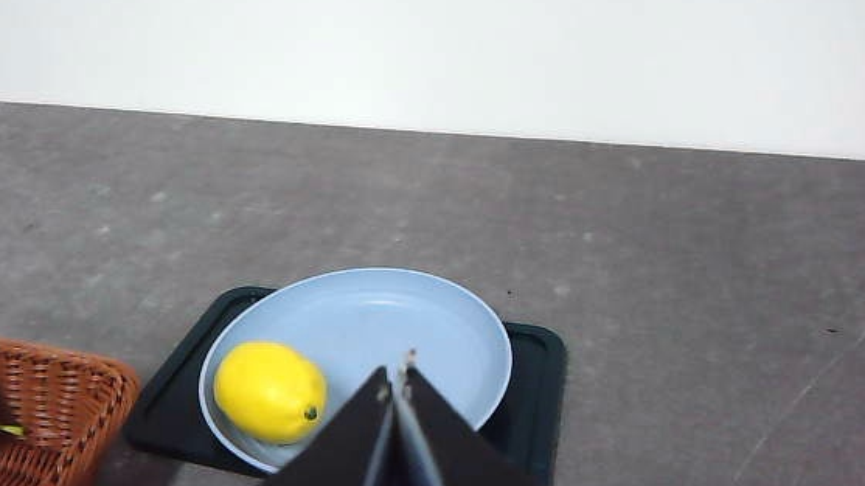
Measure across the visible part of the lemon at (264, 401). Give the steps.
Actual span ≈ 5.3 cm
Edge pixels: (249, 433), (291, 349)
Span in the image = √((291 - 249)² + (433 - 349)²) = 94 px
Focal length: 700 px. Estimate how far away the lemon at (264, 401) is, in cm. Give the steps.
Depth = focal length × actual span / span in the image = 700 × 5.3 / 94 = 39.5 cm
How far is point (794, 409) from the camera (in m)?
0.439
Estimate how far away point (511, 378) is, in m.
0.467
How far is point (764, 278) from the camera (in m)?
0.550
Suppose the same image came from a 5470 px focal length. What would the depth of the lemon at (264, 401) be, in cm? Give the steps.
Depth = focal length × actual span / span in the image = 5470 × 5.3 / 94 = 308.4 cm
